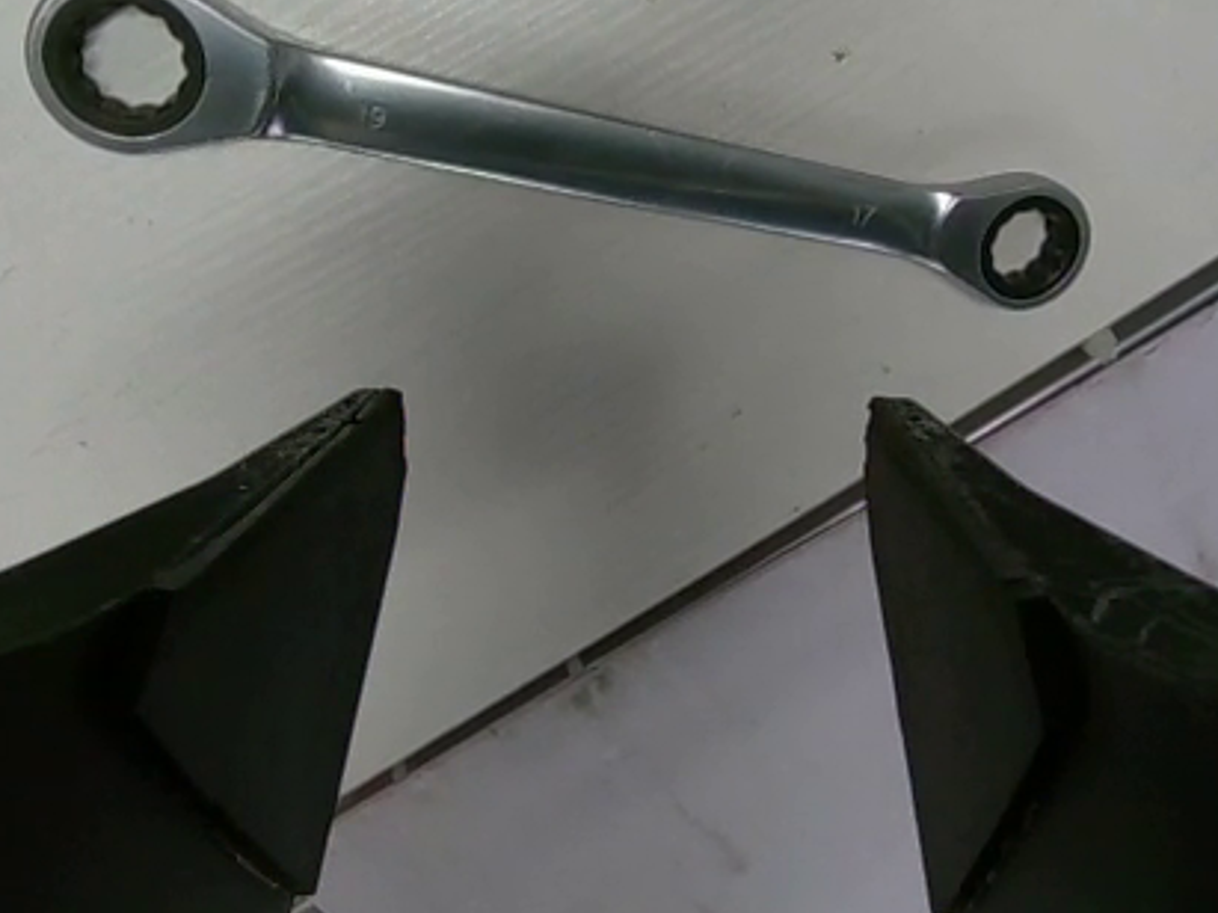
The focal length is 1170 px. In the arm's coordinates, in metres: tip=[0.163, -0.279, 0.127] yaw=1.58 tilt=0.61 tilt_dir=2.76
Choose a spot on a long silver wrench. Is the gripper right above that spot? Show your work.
Long silver wrench: pixel (558, 140)
Spot straight below the gripper: (516, 205)
Error right in the image ≈ 0.009 m
Error up in the image ≈ 0.015 m
Image right, in the arm's axes = (cos(yaw), sin(yaw)) = (cos(1.58), sin(1.58)) = (-0.009, 1.000)
Image up, in the arm's axes = (-sin(yaw), cos(yaw)) = (-1.000, -0.009)
Move = error right × image right + error up × image up = 0.009 × (-0.009, 1.000) + 0.015 × (-1.000, -0.009) = (-0.015, 0.009) m
New position = tip + move = (0.163, -0.279) + (-0.015, 0.009) = (0.148, -0.270) m
Distance to move = √((-0.015)² + 0.009²) = 0.017 m
Lined up (within 0.02 m)? 0.017 < 0.02, so yes
